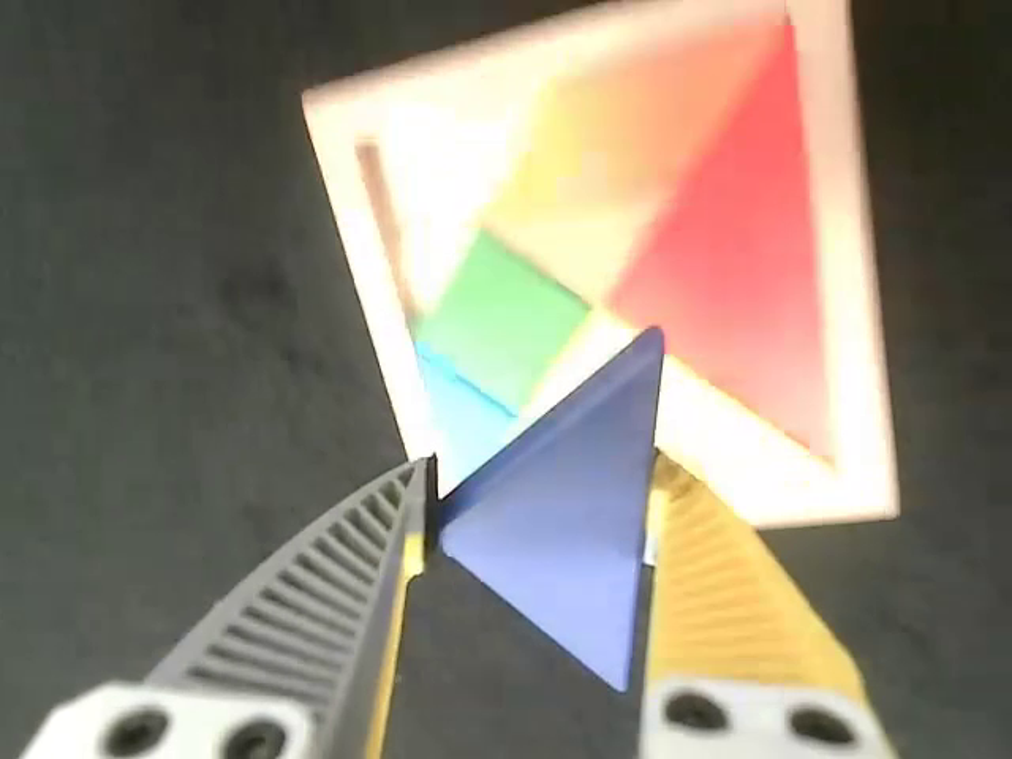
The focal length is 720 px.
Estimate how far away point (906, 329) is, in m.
0.162
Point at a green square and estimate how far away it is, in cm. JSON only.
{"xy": [503, 320], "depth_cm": 18.2}
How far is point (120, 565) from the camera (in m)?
0.253
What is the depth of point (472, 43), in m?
0.162
